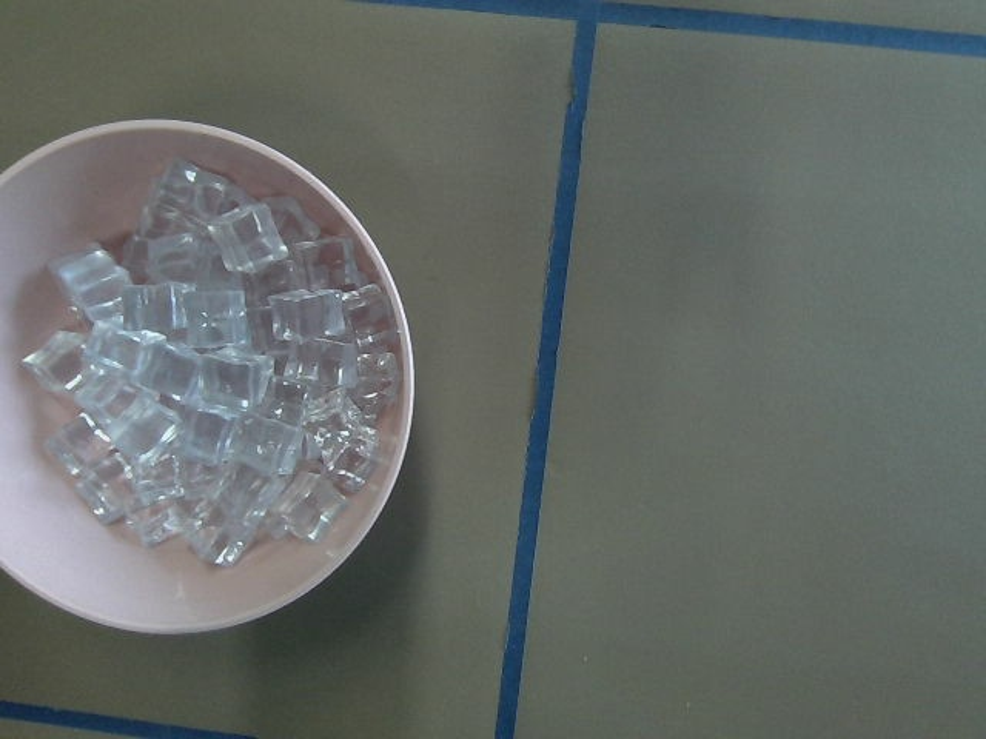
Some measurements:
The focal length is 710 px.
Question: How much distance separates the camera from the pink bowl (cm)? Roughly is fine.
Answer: About 30 centimeters.

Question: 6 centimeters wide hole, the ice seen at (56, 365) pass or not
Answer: Yes.

